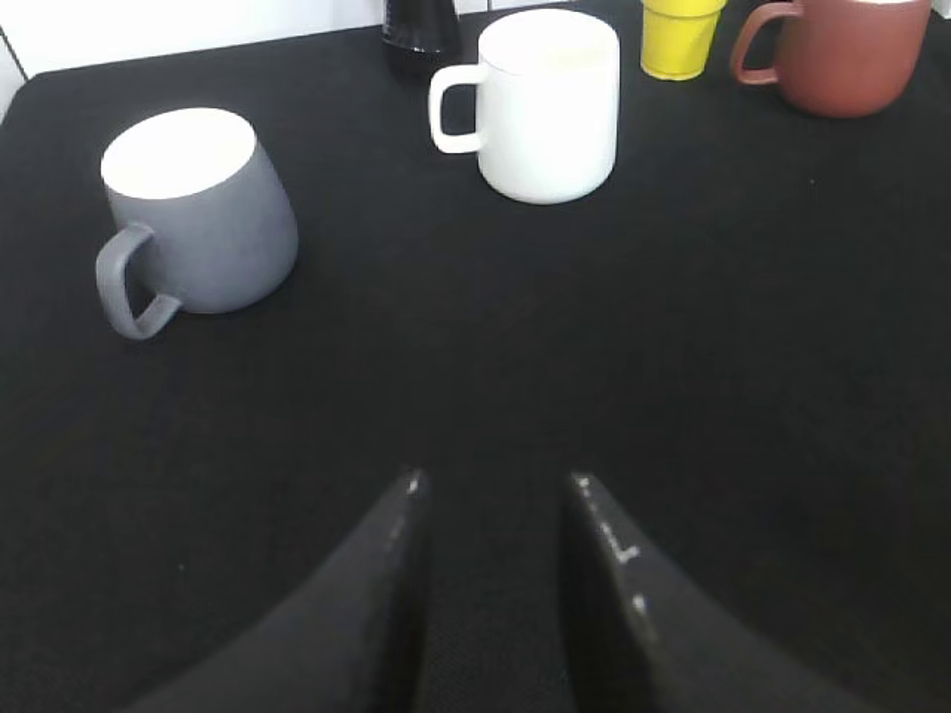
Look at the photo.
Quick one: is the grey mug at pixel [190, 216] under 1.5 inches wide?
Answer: No
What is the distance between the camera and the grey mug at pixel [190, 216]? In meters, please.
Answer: 0.35 meters
